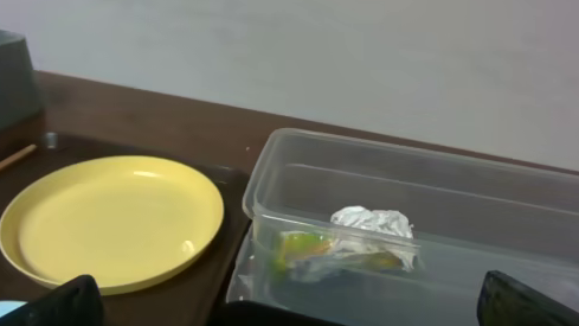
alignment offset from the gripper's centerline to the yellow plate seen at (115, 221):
left: 15.8 cm / down: 12.3 cm
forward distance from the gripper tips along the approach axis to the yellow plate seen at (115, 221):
23.3 cm
